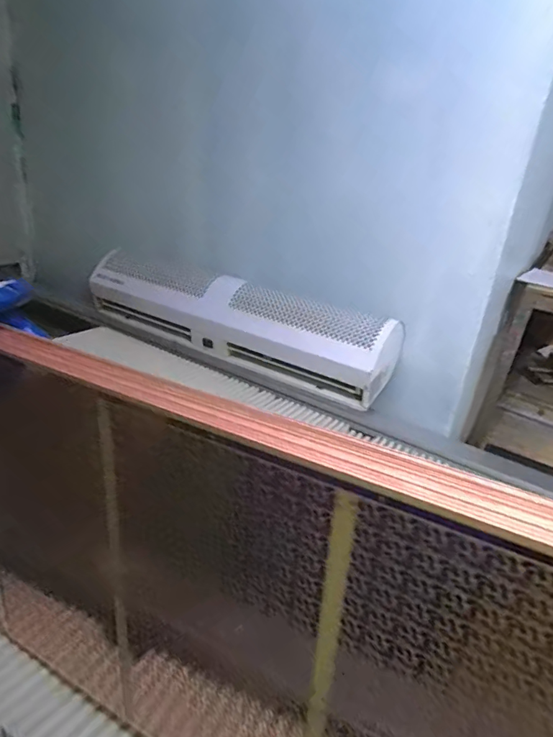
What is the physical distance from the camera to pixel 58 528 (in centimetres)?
64.1

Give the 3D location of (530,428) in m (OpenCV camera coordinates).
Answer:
(1.069, 0.252, 1.999)

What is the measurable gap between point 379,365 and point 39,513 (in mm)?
698

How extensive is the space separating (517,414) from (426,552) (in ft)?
6.788

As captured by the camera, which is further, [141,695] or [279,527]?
[141,695]

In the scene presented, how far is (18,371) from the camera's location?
0.427m

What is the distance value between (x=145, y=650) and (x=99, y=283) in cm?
103.7

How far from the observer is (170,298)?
125.3 centimetres

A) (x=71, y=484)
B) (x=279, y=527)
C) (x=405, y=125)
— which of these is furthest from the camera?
(x=405, y=125)

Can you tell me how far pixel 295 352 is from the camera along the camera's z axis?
1091 mm

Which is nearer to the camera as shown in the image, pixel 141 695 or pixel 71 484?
pixel 141 695

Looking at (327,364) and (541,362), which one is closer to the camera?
(327,364)

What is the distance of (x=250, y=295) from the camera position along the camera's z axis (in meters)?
1.188

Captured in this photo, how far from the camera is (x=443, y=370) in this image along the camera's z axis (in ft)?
3.713

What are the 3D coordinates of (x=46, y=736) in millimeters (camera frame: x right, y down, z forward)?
(-208, 333, 430)

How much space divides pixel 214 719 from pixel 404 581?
1.143 feet

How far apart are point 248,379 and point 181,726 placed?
2.644 feet

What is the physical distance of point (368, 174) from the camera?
46.61 inches

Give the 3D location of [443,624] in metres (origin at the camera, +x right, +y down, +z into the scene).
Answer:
(0.081, 0.125, 0.231)

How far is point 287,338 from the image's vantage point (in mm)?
1115

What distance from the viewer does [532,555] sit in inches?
7.85

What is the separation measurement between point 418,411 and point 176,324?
661 millimetres

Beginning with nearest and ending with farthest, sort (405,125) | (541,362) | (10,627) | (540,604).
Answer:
1. (540,604)
2. (10,627)
3. (405,125)
4. (541,362)
